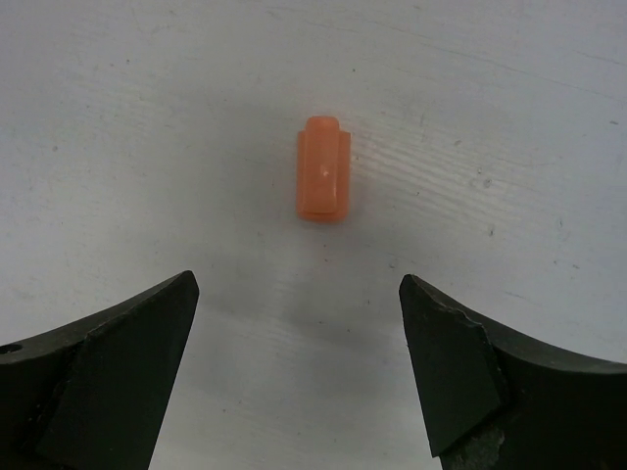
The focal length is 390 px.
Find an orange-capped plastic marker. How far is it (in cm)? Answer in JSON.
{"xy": [323, 144], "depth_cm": 16.3}
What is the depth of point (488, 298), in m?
0.181
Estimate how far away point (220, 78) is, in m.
0.181
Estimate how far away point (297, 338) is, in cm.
19.3
